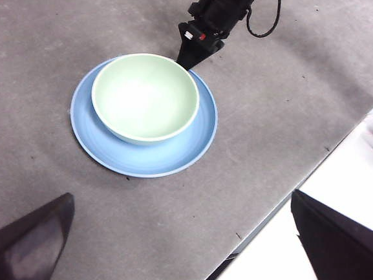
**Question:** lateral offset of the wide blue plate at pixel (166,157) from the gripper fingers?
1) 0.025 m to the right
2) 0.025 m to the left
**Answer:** 2)

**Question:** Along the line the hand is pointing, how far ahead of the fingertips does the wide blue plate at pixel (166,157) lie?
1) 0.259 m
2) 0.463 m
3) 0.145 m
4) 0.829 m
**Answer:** 1)

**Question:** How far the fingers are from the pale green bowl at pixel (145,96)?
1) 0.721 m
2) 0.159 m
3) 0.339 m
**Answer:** 3)

